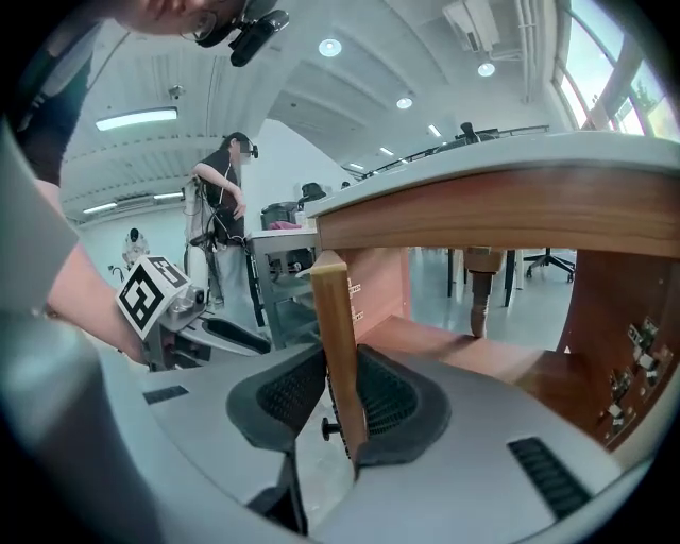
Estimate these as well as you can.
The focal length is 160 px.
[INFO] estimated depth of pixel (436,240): 17 centimeters
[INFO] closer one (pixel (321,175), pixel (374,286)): pixel (374,286)
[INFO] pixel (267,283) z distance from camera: 81 centimeters
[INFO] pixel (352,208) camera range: 26 centimeters
